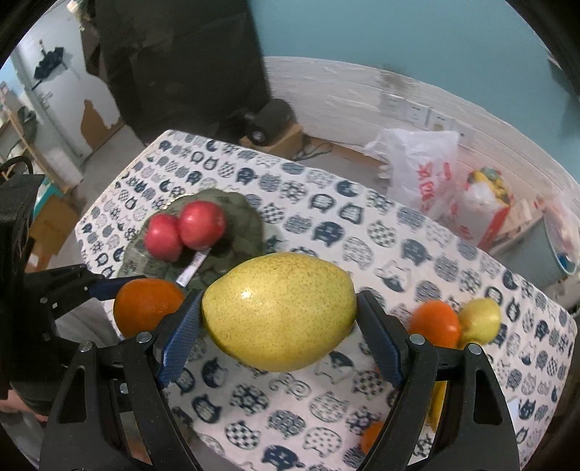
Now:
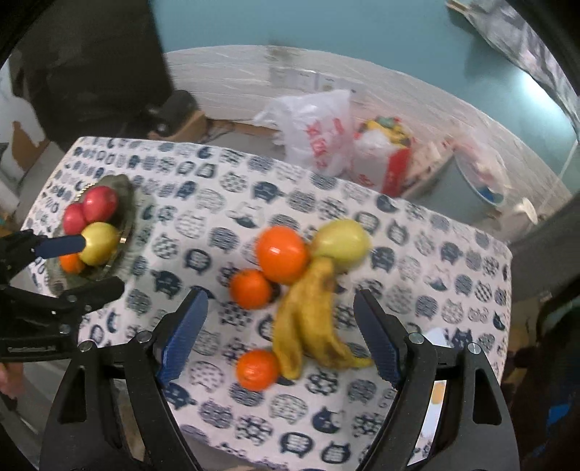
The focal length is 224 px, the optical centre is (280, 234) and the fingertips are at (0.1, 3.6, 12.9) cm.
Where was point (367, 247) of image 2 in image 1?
[498, 329]
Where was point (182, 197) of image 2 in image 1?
[325, 242]
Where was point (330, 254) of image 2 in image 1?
[477, 336]
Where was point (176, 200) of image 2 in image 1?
[314, 242]
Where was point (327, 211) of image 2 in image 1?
[466, 282]
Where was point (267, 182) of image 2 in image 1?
[416, 241]
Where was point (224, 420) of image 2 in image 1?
out of view
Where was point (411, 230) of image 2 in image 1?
[522, 309]
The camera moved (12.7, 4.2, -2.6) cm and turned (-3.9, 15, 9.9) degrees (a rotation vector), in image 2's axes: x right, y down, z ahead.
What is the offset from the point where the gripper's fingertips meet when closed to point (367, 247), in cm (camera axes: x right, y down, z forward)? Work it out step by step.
In image 1: (498, 329)
Lens distortion: too large to triangulate
Depth ≈ 24.7 cm
Right of the camera ≈ 10.1 cm
Down from the camera ≈ 1.4 cm
From the fingertips = (right, down, depth) - fingertips = (10.1, 1.4, 24.7) - (0.1, 3.6, 12.9) = (10.0, -2.2, 11.8) cm
Would closing now pinch that exact spot? no
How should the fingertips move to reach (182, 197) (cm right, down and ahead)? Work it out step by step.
In image 1: (325, 242)
Lens distortion: too large to triangulate
Depth ≈ 30.8 cm
Right of the camera ≈ -14.5 cm
Down from the camera ≈ -5.5 cm
From the fingertips = (right, down, depth) - fingertips = (-14.5, -5.5, 30.8) - (0.1, 3.6, 12.9) = (-14.6, -9.1, 17.9) cm
Would closing now pinch that exact spot? no
